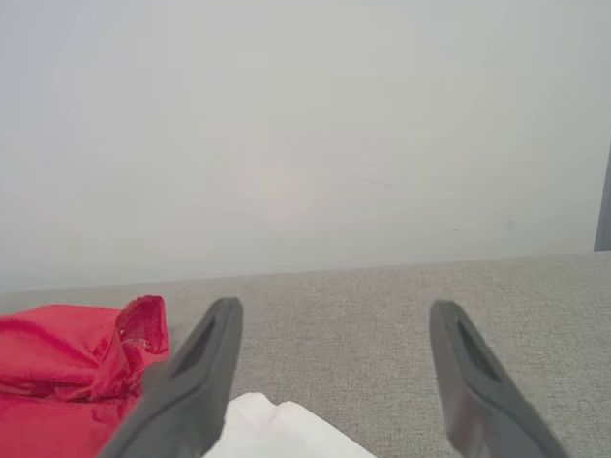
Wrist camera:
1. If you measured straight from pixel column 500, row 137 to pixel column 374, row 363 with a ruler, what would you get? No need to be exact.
330 millimetres.
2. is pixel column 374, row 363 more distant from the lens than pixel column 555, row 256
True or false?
False.
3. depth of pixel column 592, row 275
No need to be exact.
368 millimetres.
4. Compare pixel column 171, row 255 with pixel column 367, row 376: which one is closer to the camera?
Pixel column 367, row 376.
